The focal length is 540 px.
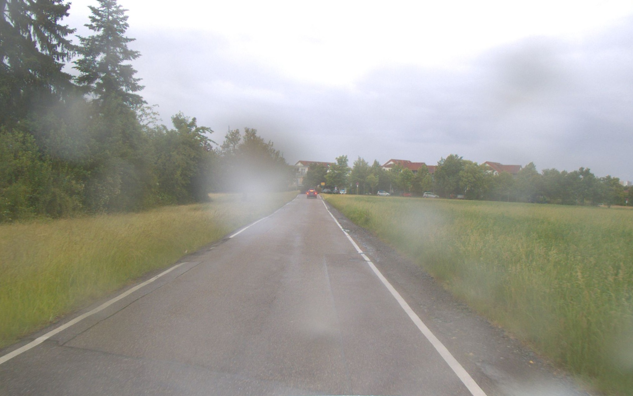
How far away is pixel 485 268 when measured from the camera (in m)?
9.30

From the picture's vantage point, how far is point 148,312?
279 inches

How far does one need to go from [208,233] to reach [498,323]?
13.0 metres

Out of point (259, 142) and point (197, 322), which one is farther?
point (259, 142)

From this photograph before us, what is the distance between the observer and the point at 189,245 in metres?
15.3

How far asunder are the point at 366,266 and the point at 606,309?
258 inches

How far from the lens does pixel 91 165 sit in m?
29.9

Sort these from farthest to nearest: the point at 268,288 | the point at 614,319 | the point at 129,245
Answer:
the point at 129,245 → the point at 268,288 → the point at 614,319

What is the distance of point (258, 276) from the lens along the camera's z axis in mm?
10184

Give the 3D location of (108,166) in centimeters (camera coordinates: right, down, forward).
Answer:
(-1129, -164, 2963)

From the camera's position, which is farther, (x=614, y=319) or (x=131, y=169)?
(x=131, y=169)

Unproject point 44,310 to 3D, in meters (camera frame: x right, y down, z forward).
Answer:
(-3.59, 1.42, 7.24)

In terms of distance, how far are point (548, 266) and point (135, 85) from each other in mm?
33910

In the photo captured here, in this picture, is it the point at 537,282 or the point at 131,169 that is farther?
the point at 131,169

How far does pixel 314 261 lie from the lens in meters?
12.4

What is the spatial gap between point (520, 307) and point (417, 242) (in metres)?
7.61

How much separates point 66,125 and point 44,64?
372cm

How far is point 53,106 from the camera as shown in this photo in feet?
95.1

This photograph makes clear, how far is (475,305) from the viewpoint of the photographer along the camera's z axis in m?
7.83

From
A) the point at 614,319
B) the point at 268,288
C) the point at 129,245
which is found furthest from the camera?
the point at 129,245

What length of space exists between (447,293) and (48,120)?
83.2 feet

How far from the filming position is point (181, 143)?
48091 mm

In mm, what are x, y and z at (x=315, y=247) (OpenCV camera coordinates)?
(-38, 1352, 15545)
